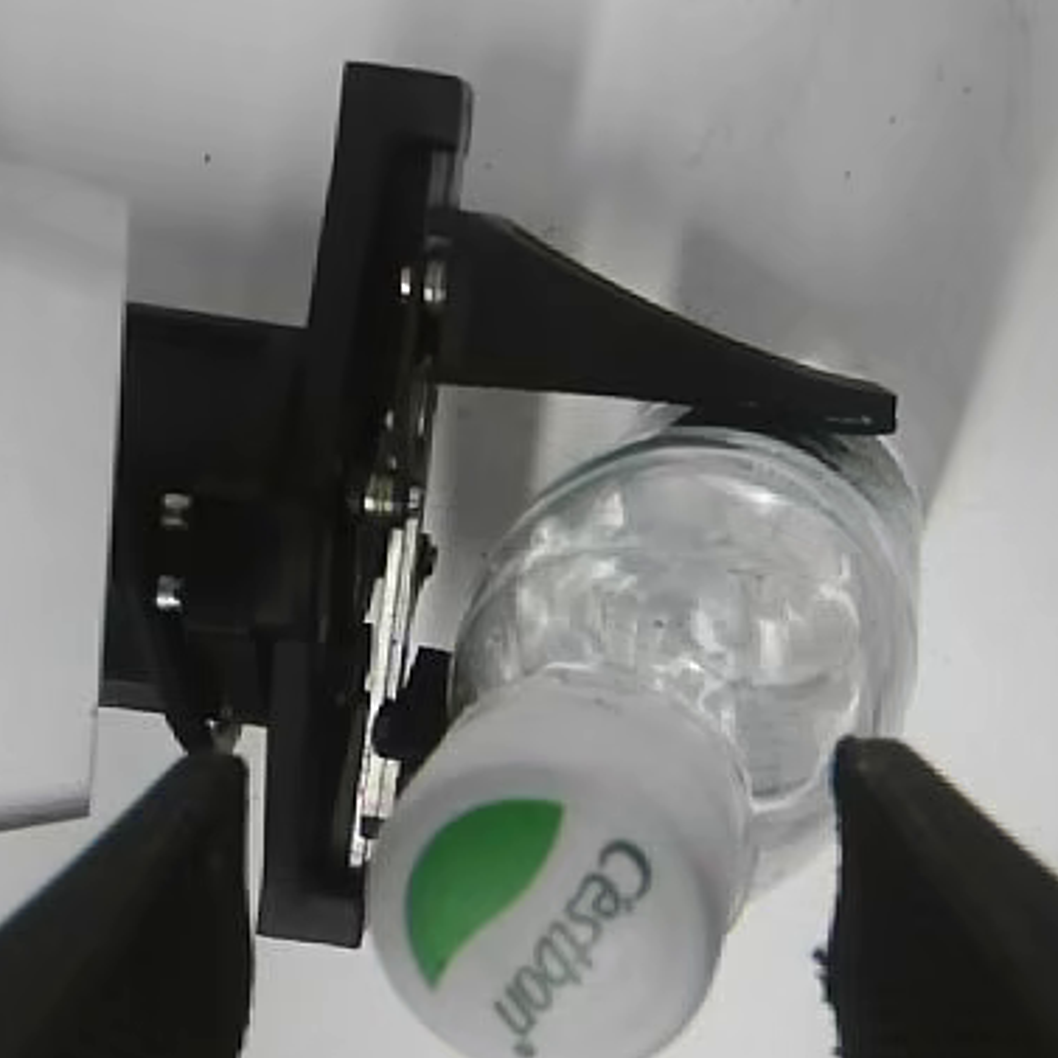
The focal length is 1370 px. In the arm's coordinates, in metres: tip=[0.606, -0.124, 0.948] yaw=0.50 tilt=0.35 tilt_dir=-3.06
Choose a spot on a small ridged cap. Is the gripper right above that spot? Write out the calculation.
Small ridged cap: at (557, 913)
Going straight down, the gripper lands at: (540, 856)
Gap right in the image ≈ 0.004 m
Gap up in the image ≈ -0.001 m
Image right, in the arm's axes = (cos(yaw), sin(yaw)) = (cos(0.50), sin(0.50)) = (0.878, 0.479)
Image up, in the arm's axes = (-sin(yaw), cos(yaw)) = (-0.479, 0.878)
Move = gap right × image right + gap up × image up = 0.004 × (0.878, 0.479) + (-0.001) × (-0.479, 0.878) = (0.004, 0.001) m
Target = tip + move = (0.606, -0.124) + (0.004, 0.001) = (0.610, -0.123) m
Length of the move = √(0.004² + 0.001²) = 0.004 m
Lined up (within 0.02 m)? 0.004 < 0.02, so yes
